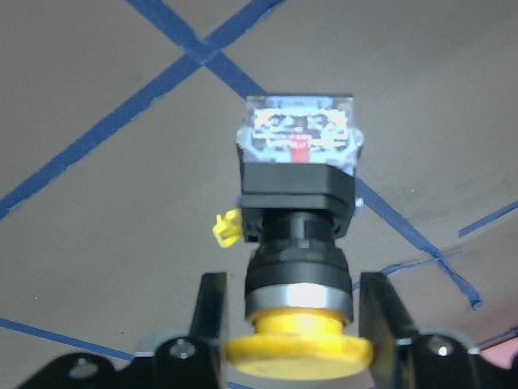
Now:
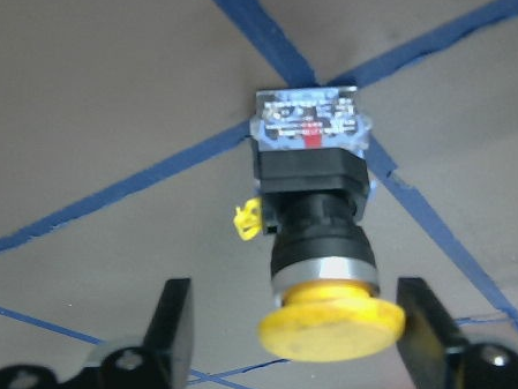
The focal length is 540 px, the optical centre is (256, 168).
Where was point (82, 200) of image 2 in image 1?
[30, 177]
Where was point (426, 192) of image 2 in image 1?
hidden
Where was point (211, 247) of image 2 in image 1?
[151, 214]
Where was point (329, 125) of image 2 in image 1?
moved
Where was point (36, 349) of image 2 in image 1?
[12, 358]
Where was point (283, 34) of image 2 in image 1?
out of view
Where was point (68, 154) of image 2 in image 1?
[11, 131]
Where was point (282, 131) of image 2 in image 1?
moved
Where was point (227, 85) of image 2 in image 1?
[129, 49]
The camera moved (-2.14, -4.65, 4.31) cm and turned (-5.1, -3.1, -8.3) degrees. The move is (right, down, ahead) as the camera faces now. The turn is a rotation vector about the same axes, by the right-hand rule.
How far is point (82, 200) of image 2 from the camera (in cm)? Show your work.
In image 1: (30, 177)
Lens distortion: small
Without the rotation = (30, 177) rotated by (5.1, 3.1, 8.3) degrees = (67, 99)
Shift in y = 99 - 200 = -101 px
Pixels from centre = 99 - 168 = -69 px
Depth = (focal length * move down - pixels from centre * move ahead) / shift = (540 * (-4.65) - (-69) * 4.31) / (-101) = (-2511 - (-297.39)) / (-101) = -2213.61 / (-101) = 21.9 cm
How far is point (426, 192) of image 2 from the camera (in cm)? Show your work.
In image 1: hidden, so can't triangulate
Depth by eye ~ 22.3 cm
